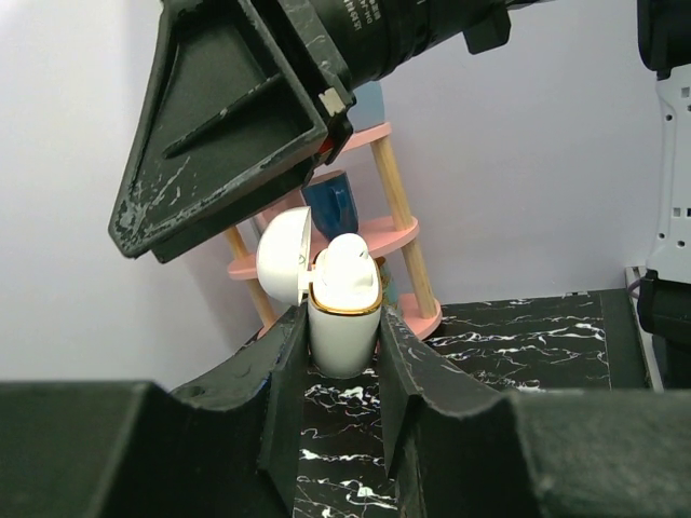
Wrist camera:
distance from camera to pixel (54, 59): 66.9 centimetres.
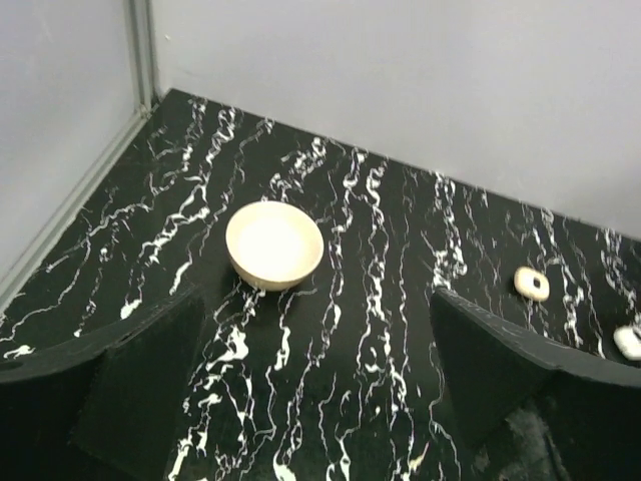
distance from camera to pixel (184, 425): 37.8 centimetres.
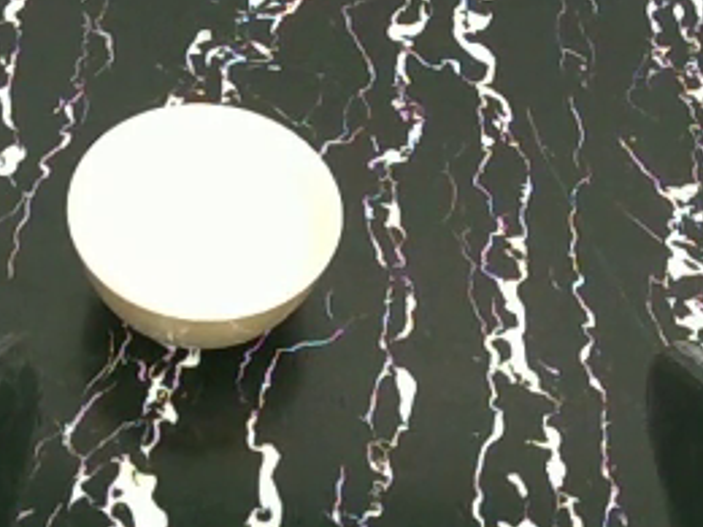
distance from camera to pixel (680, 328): 52.8 centimetres.
